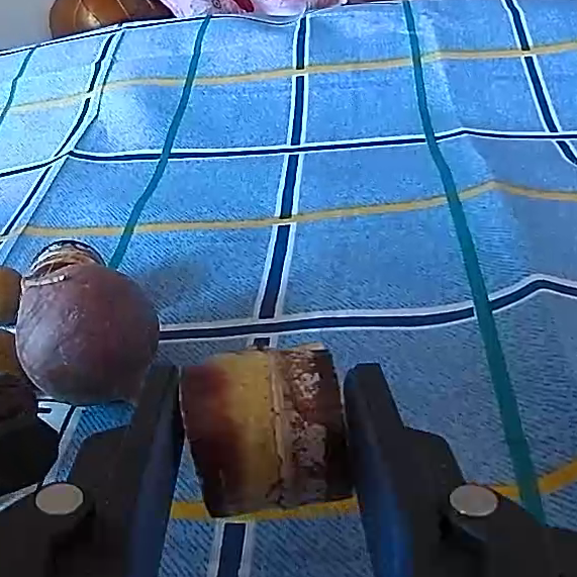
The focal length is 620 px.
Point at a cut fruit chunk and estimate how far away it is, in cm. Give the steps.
Location: (265, 439)
Opposite edges: (191, 442), (343, 417)
Span in pixels = sqrt((343 - 191)**2 + (442 - 417)**2) = 154 px
Actual span ~ 2.7 cm
Distance = focal length * actual span / span in pixels = 620 * 2.7 / 154 = 10.9 cm
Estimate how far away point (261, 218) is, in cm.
29.8
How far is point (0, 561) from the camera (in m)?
0.064
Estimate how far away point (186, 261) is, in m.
0.276
